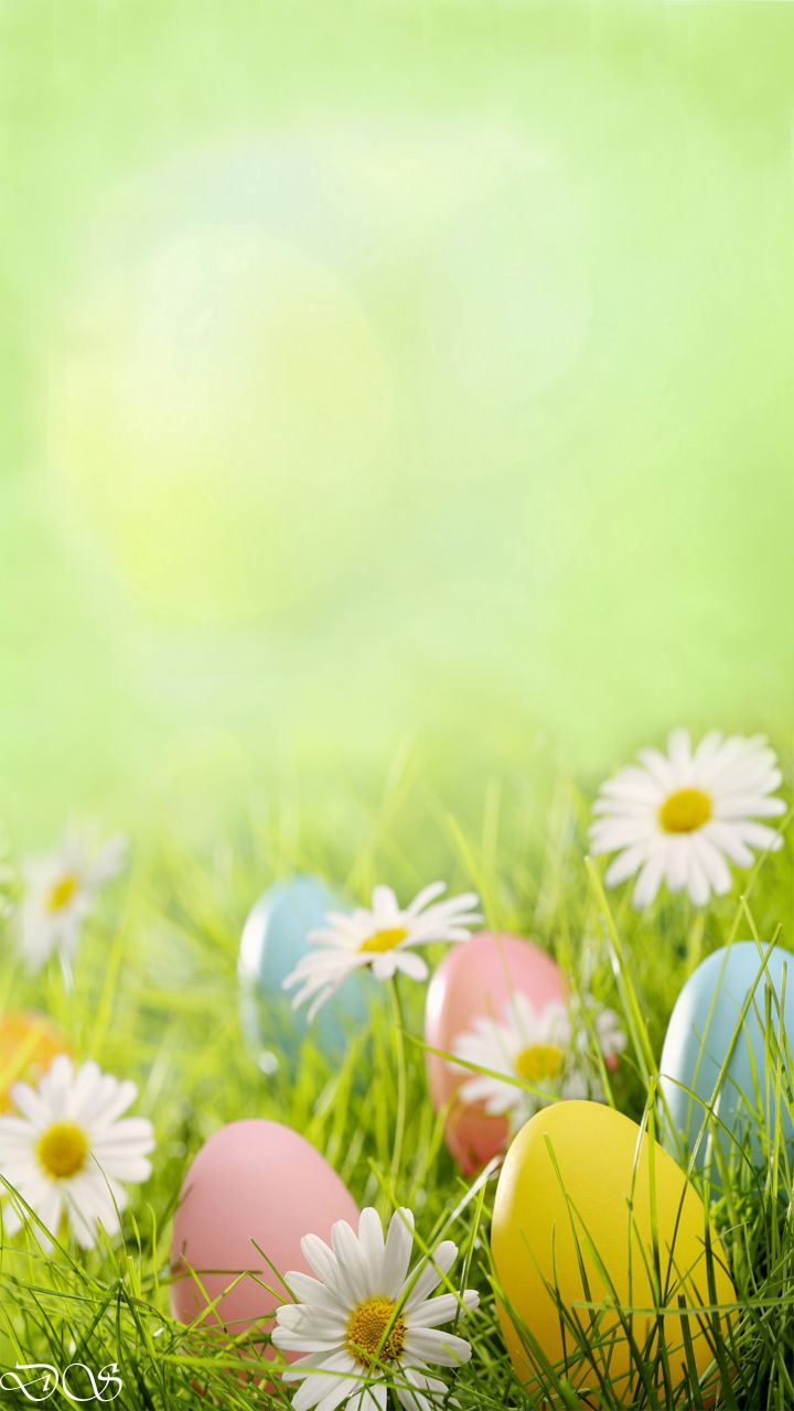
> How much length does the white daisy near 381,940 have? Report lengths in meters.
0.047
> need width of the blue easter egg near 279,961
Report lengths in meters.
0.048
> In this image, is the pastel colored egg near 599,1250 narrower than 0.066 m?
yes
